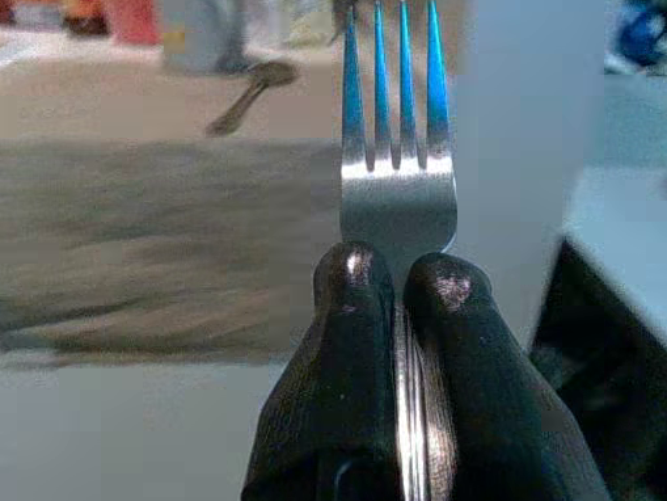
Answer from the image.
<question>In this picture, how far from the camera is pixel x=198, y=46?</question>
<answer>Maybe 18.3 inches.</answer>
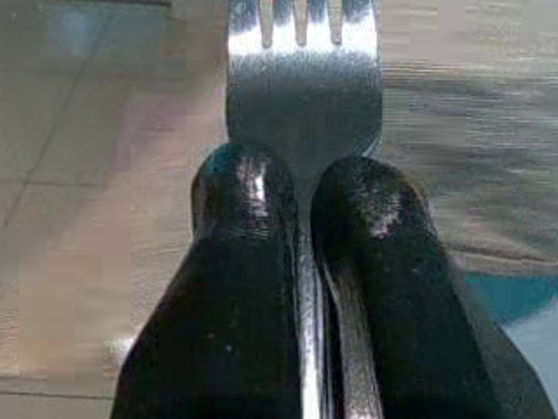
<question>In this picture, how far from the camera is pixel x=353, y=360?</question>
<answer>Maybe 2.7 inches.</answer>
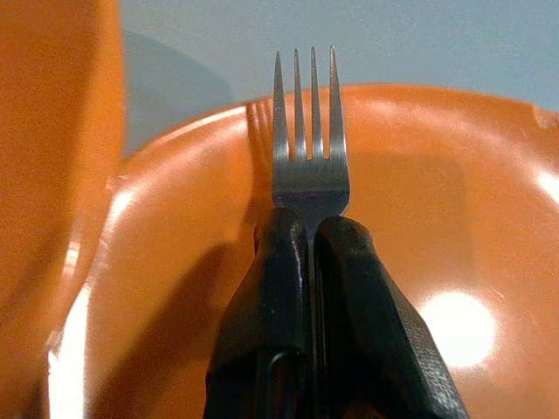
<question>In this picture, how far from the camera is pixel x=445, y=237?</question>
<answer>Maybe 4.8 inches.</answer>
